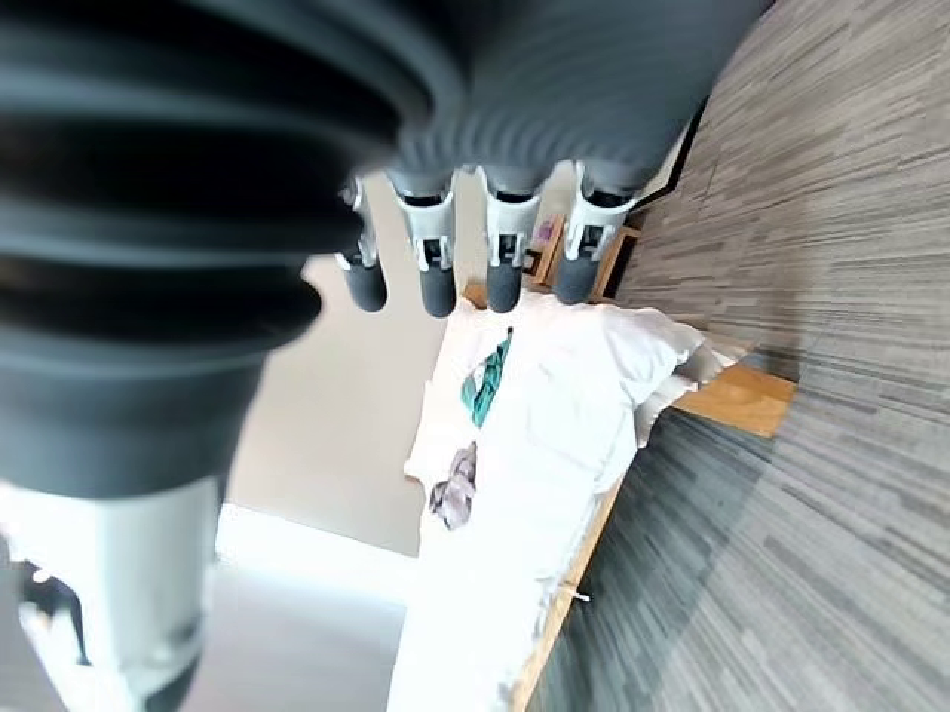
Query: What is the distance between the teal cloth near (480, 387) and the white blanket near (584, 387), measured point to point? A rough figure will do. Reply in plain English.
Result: distance from the teal cloth near (480, 387) to the white blanket near (584, 387) is roughly 31 centimeters
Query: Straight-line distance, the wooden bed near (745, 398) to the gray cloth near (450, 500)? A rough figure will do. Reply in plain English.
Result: The distance of the wooden bed near (745, 398) from the gray cloth near (450, 500) is about 62 centimeters.
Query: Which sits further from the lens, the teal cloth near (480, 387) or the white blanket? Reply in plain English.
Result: Out of the white blanket and the teal cloth near (480, 387), the one further from the camera is the teal cloth.
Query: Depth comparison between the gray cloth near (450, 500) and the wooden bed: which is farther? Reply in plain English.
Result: Between the gray cloth near (450, 500) and the wooden bed, the more distant from the lens is the gray cloth.
